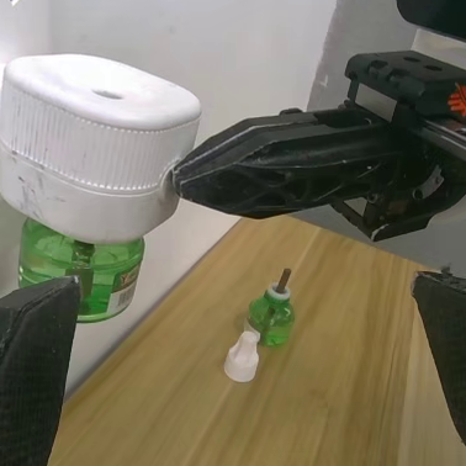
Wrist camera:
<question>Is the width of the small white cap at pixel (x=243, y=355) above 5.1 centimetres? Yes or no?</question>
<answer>No</answer>
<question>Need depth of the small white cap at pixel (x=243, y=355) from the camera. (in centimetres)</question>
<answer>Around 39 centimetres</answer>
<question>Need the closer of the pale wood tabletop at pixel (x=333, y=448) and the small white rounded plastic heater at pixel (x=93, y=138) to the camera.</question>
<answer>The small white rounded plastic heater</answer>
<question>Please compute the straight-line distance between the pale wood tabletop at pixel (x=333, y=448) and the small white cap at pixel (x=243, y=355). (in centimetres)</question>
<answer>Around 10 centimetres</answer>
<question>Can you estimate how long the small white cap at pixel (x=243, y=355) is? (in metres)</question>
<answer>Around 0.04 metres</answer>
